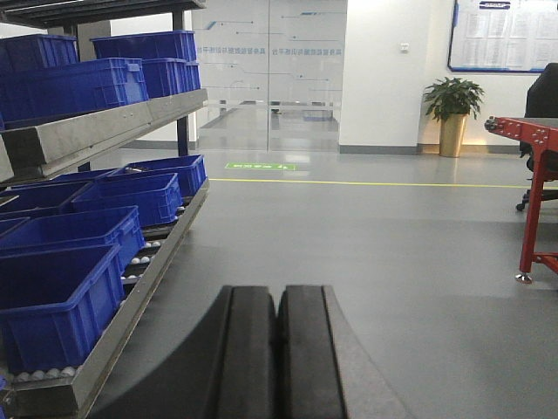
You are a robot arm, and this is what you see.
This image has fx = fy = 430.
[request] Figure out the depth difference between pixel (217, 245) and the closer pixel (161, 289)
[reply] 0.50 metres
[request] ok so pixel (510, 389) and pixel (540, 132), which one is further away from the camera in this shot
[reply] pixel (540, 132)
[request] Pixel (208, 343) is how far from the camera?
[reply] 0.09 metres
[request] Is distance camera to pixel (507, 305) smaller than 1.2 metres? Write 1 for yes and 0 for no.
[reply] 0
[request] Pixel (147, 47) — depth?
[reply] 2.11 metres
